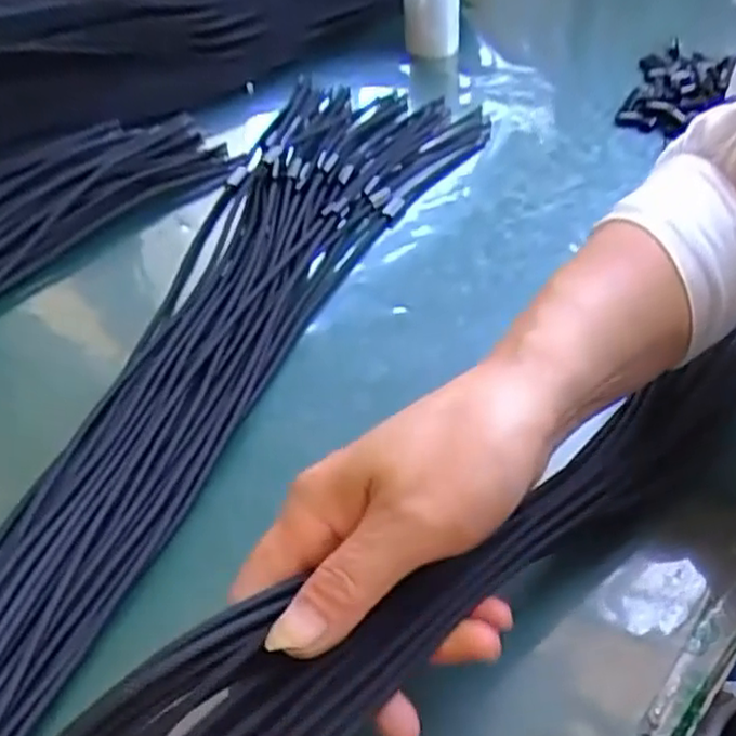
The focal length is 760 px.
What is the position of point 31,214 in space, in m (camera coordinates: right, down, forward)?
(-0.208, -0.090, 0.521)

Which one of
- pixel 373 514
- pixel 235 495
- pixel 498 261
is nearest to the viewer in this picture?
pixel 373 514

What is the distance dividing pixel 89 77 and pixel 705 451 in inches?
20.09

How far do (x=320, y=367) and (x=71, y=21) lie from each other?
1.243ft

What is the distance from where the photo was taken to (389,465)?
0.231m

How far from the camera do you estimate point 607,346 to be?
0.874 feet

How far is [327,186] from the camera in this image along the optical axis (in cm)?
52.5

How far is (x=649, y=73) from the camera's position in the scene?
639mm

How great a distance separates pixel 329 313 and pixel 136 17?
0.343 meters

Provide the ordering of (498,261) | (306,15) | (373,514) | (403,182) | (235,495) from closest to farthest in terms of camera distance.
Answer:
(373,514) → (235,495) → (498,261) → (403,182) → (306,15)

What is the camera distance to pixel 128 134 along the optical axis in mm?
598

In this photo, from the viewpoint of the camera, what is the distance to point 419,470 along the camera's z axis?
0.742ft

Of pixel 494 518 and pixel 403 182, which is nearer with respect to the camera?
pixel 494 518

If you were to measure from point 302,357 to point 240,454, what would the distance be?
0.071 m

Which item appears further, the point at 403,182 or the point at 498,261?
the point at 403,182

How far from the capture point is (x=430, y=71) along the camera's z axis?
66.2 cm

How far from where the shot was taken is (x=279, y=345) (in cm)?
43.2

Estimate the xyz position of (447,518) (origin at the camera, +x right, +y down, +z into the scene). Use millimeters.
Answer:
(24, 46, 224)

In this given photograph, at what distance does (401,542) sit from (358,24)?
61.1cm

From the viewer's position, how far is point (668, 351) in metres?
0.293

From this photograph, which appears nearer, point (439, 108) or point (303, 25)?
point (439, 108)

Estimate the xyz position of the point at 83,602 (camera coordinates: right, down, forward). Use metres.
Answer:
(-0.121, 0.102, 0.325)

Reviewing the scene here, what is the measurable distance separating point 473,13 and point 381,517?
739mm
